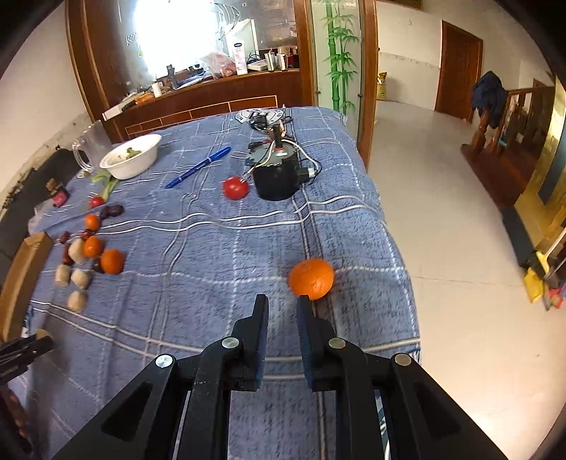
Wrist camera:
Pulled directly away from the camera, would the lone orange seen at (x=311, y=278) lead the way ahead of the tomato seen at (x=235, y=187)?
no
If the two were slid sideways, each keeping its distance from the camera, until they overlapped in the picture, which of the lone orange seen at (x=311, y=278) or the tomato seen at (x=235, y=187) would be partly hidden?
the tomato
